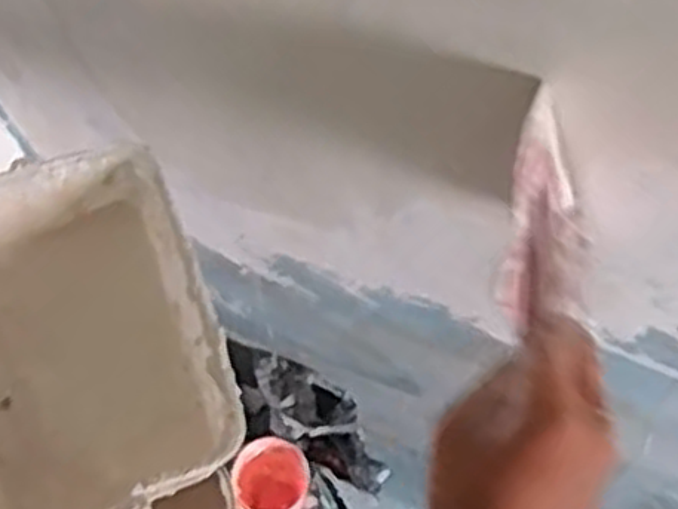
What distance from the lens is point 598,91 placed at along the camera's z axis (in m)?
0.444

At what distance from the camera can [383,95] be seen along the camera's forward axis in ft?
1.758

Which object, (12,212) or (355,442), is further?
(355,442)

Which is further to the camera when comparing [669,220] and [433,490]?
[669,220]

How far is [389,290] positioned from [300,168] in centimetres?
16.3

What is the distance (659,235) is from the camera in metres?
0.520

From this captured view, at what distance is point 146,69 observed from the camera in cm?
62.3

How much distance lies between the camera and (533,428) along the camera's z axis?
41.0 centimetres

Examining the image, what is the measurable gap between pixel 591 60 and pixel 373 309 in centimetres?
41.7

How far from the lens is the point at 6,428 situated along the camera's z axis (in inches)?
18.21

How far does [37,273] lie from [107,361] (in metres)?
0.062

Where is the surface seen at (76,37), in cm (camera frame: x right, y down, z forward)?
(-16.7, -13.7, 62.5)

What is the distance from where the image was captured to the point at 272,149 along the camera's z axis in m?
0.642

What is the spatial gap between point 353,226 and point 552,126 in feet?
0.781

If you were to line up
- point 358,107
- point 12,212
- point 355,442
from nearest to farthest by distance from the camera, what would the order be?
point 12,212, point 358,107, point 355,442

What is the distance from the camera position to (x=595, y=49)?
416mm

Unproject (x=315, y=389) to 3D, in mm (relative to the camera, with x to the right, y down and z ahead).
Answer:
(-26, 147, 1091)

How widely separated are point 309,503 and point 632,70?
865mm

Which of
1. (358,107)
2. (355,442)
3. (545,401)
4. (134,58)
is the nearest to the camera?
(545,401)

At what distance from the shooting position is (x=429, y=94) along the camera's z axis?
0.512 m

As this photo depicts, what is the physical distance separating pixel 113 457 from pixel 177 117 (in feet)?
0.906

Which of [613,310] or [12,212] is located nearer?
[12,212]

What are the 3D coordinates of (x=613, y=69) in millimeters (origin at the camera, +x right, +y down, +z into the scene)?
(115, -78, 422)
